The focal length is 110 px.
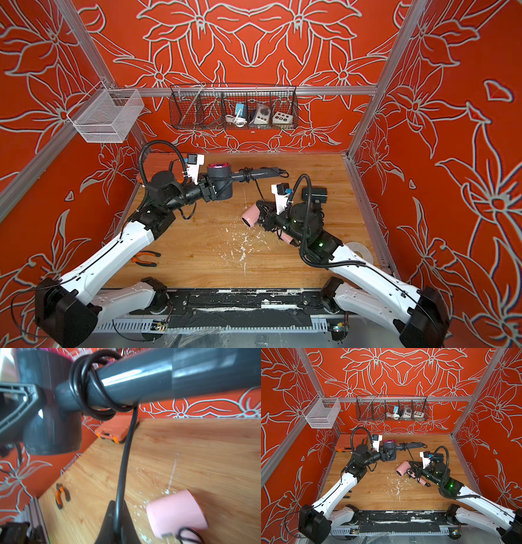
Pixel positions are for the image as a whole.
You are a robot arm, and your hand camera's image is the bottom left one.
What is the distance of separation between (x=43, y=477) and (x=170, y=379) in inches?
30.75

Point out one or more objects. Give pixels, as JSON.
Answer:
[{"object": "cord", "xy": [126, 449]}]

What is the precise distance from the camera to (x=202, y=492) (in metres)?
0.328

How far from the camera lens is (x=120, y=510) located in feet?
0.236

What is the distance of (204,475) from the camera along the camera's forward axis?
0.357 metres

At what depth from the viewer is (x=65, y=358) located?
11.5 centimetres

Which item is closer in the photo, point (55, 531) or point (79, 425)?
point (79, 425)

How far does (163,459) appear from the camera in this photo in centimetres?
44.7

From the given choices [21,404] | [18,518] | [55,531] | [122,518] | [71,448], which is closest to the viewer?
[122,518]

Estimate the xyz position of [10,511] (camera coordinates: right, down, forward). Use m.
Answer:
(-0.620, 0.318, 0.501)

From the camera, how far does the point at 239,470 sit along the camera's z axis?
33.7 centimetres

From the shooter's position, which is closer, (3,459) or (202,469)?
(202,469)

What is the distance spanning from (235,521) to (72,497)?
53.5 cm

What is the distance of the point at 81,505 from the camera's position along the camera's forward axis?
1.411 ft

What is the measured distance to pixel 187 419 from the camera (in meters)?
0.561

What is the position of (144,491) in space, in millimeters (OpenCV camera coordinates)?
(43, 144, 383)

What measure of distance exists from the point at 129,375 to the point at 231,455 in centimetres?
43.2

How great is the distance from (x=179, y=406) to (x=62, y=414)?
58.7 centimetres
